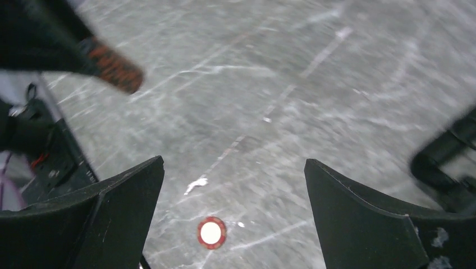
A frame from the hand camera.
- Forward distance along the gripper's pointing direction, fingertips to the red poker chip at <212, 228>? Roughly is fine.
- roughly 3 centimeters
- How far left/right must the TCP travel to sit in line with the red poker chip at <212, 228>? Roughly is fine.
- left 3 centimeters
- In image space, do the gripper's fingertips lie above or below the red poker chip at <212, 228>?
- above
